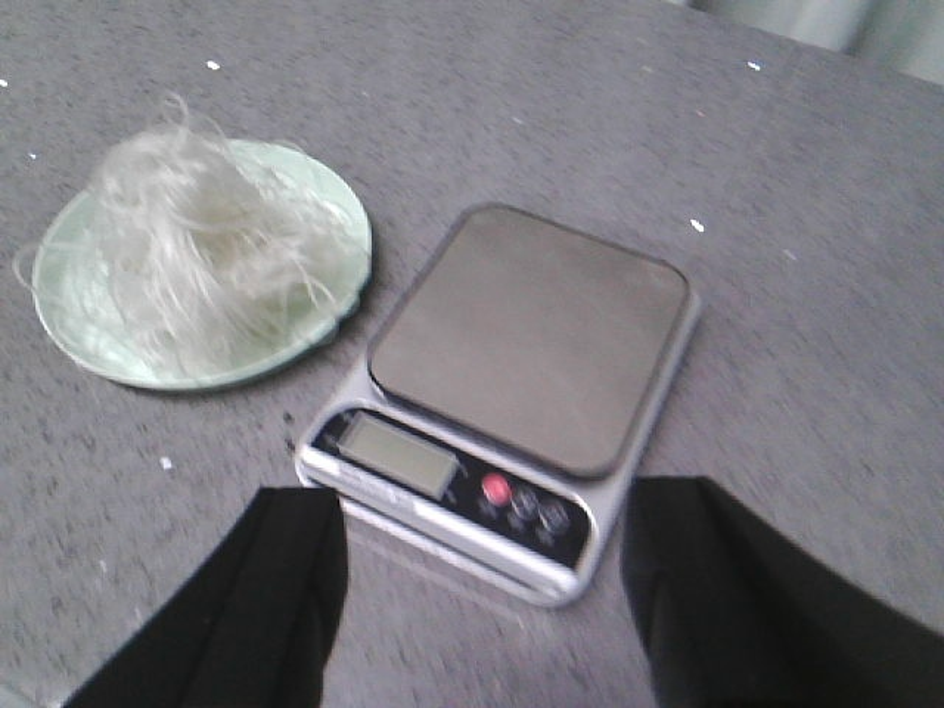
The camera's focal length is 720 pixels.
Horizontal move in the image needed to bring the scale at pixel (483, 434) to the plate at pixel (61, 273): left.
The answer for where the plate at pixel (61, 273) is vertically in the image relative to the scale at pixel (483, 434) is up.
